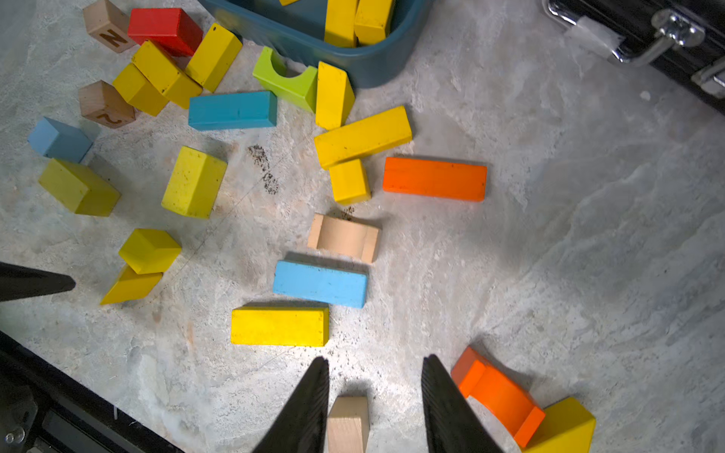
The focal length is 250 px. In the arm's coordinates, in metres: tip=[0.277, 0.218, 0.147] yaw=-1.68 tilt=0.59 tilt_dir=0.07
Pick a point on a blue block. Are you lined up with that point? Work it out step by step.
Blue block: pixel (308, 282)
Going straight down, the gripper lands at: (385, 302)
Gap right in the picture ≈ -0.070 m
Gap up in the picture ≈ 0.017 m
Picture right, in the arm's axes = (cos(yaw), sin(yaw)) = (cos(-1.68), sin(-1.68)) = (-0.109, -0.994)
Picture up, in the arm's axes = (-sin(yaw), cos(yaw)) = (0.994, -0.109)
Move = gap right * picture right + gap up * picture up = -0.070 * (-0.109, -0.994) + 0.017 * (0.994, -0.109) = (0.025, 0.068) m
Goal = tip + move = (0.277, 0.218) + (0.025, 0.068) = (0.302, 0.286) m
Length of the move = sqrt(0.025^2 + 0.068^2) = 0.072 m
Lined up (within 0.02 m)? 0.072 >= 0.02, so no
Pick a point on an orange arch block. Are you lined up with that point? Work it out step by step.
Orange arch block: pixel (482, 382)
Going straight down, the gripper lands at: (385, 302)
Gap right in the picture ≈ 0.078 m
Gap up in the picture ≈ -0.055 m
Picture right, in the arm's axes = (cos(yaw), sin(yaw)) = (cos(-1.68), sin(-1.68)) = (-0.109, -0.994)
Picture up, in the arm's axes = (-sin(yaw), cos(yaw)) = (0.994, -0.109)
Move = gap right * picture right + gap up * picture up = 0.078 * (-0.109, -0.994) + (-0.055) * (0.994, -0.109) = (-0.063, -0.072) m
Goal = tip + move = (0.277, 0.218) + (-0.063, -0.072) = (0.214, 0.146) m
Length of the move = sqrt((-0.063)^2 + (-0.072)^2) = 0.096 m
Lined up (within 0.02 m)? 0.096 >= 0.02, so no
